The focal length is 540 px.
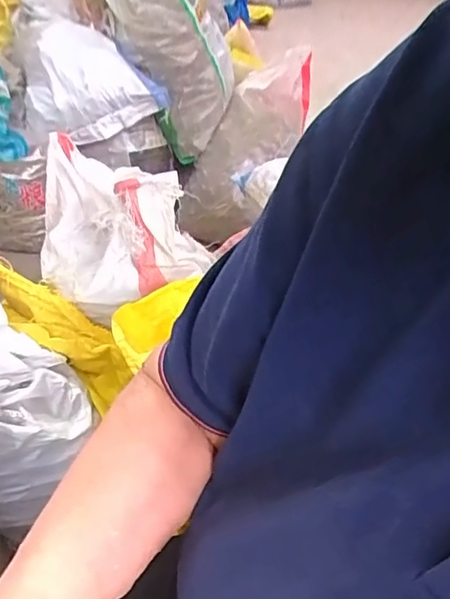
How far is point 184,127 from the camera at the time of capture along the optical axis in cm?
165.3

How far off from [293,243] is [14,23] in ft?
5.290

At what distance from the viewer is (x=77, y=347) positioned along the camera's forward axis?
2.816ft

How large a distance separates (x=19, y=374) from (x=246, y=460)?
0.582 metres

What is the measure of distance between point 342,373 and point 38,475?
608 mm

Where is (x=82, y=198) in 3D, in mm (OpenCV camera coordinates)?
(-248, -170, 956)

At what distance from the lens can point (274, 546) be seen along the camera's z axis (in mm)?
236

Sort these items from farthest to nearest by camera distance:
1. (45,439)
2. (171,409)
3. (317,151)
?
(45,439), (171,409), (317,151)

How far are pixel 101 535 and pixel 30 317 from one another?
66.1 centimetres

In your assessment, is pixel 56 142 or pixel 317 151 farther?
pixel 56 142

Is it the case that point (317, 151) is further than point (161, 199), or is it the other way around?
point (161, 199)

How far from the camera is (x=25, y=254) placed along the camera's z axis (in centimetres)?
164.2

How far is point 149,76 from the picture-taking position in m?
1.620

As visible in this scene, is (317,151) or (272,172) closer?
(317,151)

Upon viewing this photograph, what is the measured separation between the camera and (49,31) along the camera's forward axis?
59.57 inches

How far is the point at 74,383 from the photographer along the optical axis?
0.849 m

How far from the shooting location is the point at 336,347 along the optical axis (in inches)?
9.53

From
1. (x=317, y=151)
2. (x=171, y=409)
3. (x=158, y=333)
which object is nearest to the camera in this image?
(x=317, y=151)

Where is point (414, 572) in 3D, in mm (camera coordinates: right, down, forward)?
(73, 106, 196)

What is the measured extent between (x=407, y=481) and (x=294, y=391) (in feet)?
0.258

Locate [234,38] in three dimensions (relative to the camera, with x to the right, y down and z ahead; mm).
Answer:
(27, -879, 1994)

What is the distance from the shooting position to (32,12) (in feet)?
5.235

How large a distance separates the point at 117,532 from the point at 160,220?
0.649 m
